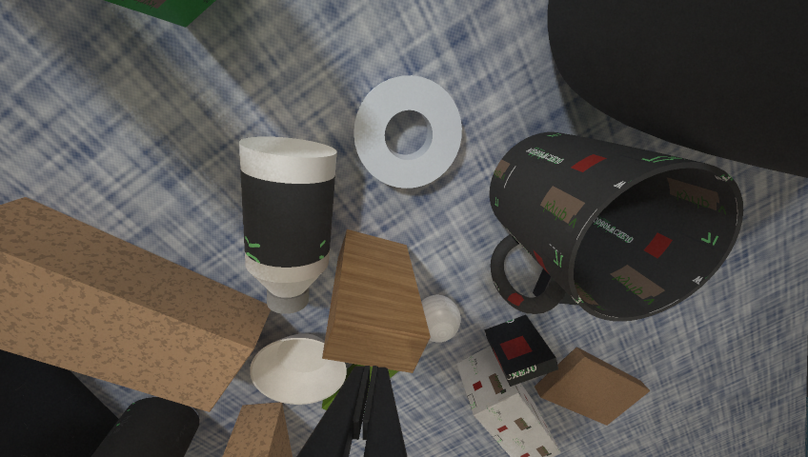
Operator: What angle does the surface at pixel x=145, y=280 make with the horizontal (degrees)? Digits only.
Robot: 90
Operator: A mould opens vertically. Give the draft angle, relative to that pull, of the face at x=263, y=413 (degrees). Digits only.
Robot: 0
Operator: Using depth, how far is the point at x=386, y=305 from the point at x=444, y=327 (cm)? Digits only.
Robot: 9.4
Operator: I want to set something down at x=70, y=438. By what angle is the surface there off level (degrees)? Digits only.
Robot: 90
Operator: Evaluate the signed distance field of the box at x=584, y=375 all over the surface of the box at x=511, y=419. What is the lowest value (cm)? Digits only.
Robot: 1.0
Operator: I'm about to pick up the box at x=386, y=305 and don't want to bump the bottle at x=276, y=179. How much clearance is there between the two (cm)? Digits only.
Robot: 0.7
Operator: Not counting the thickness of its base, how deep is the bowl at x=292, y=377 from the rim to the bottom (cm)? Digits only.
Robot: 2.1
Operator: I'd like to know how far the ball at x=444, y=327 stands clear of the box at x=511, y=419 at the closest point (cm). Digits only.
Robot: 6.3
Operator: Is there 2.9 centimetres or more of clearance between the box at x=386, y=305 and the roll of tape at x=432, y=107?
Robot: Yep
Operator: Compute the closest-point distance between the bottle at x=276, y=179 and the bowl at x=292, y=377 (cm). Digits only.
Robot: 4.1
